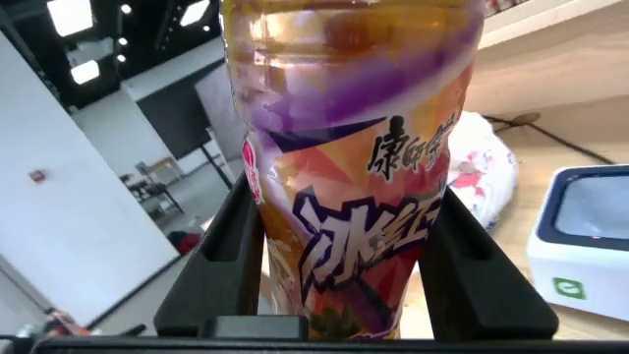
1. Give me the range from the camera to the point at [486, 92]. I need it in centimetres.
approx. 65 cm
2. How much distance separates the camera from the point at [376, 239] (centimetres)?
approx. 8 cm
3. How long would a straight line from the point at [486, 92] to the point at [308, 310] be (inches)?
approx. 27 in
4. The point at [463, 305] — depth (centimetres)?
approx. 7 cm
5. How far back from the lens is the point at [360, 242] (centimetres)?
approx. 8 cm
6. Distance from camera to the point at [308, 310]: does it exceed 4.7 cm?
yes
